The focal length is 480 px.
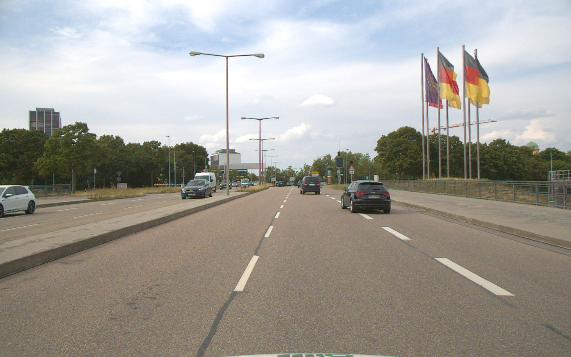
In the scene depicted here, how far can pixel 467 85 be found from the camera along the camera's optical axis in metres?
70.3

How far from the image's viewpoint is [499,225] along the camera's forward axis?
1482 centimetres

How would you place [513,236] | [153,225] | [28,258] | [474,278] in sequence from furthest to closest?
1. [153,225]
2. [513,236]
3. [28,258]
4. [474,278]

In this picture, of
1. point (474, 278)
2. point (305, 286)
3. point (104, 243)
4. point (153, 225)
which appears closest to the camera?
point (305, 286)

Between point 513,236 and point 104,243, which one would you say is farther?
point 513,236

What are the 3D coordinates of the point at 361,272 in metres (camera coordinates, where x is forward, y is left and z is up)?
(7.72, -1.14, -1.48)

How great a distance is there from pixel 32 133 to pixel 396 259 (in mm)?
80493

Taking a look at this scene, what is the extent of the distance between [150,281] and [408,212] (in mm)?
16460

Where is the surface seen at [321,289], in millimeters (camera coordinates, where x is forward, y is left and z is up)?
(6607, -424, -1492)

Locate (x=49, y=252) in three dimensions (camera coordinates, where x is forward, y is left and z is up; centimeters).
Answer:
(840, 421, -128)

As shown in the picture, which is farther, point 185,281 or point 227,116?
point 227,116

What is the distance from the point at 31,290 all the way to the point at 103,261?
2.20 m

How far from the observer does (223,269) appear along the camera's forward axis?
7.76 metres

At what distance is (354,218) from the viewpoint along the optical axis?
18.6m

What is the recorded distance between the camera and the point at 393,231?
545 inches

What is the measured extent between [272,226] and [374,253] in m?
5.68

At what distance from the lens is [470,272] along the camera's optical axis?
25.4ft

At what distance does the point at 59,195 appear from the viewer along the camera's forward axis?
4248 cm

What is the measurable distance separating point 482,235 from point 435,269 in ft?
19.2

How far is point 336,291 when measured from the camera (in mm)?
6373

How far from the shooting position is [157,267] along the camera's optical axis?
26.2 feet

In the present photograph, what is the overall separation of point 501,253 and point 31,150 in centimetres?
7941

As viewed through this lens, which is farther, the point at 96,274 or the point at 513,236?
the point at 513,236
